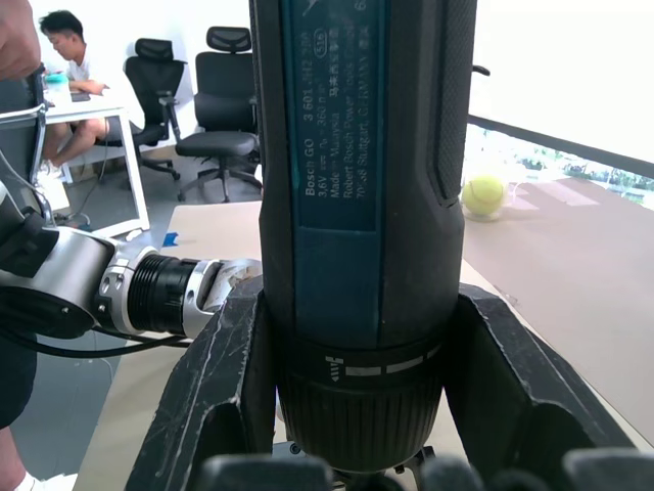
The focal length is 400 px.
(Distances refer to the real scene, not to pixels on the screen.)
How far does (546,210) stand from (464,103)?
66.9 centimetres

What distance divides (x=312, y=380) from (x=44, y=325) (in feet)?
0.868

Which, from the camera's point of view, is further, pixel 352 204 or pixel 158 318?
pixel 158 318

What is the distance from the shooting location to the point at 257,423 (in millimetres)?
63

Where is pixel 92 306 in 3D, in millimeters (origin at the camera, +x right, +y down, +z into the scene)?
(-159, 44, 267)

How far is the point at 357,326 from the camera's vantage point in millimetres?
69

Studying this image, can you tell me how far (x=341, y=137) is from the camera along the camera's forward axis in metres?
0.061

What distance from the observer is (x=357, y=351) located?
0.231ft

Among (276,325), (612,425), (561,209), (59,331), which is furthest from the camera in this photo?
(561,209)

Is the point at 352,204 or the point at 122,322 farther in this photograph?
the point at 122,322

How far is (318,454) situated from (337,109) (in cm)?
7.1

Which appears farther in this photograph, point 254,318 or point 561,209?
point 561,209

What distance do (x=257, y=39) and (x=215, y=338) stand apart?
4.9 cm

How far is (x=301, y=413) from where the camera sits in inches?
3.27

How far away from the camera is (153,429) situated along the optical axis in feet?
0.183

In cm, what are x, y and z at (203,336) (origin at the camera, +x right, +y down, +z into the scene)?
(-2.2, 1.7, 6.9)

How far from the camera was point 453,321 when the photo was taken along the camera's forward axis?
7.9 centimetres

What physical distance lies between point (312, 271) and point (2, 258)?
10.63 inches

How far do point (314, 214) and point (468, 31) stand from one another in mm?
36

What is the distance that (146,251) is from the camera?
288 mm

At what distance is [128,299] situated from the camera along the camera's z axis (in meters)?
0.268

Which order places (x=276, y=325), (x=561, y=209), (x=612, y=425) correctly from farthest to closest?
(x=561, y=209) → (x=276, y=325) → (x=612, y=425)

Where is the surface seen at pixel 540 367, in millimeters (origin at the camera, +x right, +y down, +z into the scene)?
(32, 20, 61)
